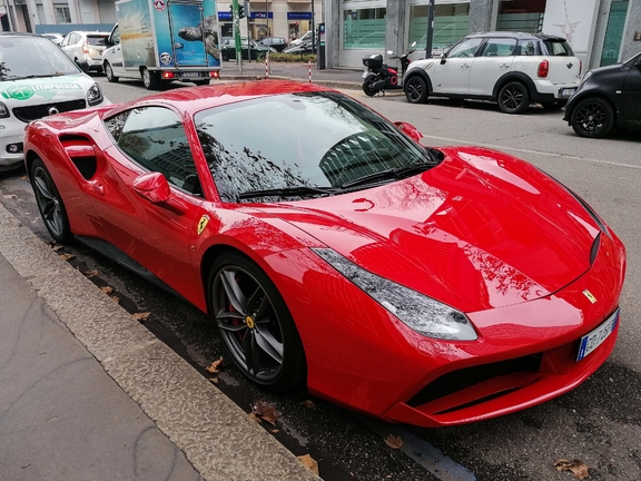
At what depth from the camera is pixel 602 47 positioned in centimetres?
1510

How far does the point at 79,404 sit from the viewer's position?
99.7 inches

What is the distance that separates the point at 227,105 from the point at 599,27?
15.5 m

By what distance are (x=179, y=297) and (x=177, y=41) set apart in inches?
583

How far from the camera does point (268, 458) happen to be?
2145 millimetres

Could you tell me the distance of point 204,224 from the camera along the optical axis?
263cm

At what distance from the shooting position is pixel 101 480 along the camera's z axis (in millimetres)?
2093

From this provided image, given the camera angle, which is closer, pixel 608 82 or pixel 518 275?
pixel 518 275

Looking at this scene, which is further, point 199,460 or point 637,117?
point 637,117

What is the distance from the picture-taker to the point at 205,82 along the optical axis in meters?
17.6

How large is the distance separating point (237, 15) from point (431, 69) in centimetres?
1210

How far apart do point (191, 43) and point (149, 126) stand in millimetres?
14185

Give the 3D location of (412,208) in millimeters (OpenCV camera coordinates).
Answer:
(435, -150, 2525)

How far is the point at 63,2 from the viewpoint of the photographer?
49.2 metres

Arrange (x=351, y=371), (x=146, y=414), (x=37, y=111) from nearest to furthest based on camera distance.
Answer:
(x=351, y=371)
(x=146, y=414)
(x=37, y=111)

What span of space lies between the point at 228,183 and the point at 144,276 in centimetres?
100

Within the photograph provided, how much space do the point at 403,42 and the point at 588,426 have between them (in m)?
20.3

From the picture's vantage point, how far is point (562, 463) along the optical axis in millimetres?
2067

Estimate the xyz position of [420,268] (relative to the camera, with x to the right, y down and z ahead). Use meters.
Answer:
(0.39, 0.11, 2.09)

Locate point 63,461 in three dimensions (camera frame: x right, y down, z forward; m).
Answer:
(-1.04, 0.90, 2.19)

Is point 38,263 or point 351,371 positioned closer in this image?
point 351,371

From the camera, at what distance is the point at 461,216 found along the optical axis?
8.14 feet

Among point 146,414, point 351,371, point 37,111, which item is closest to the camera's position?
point 351,371
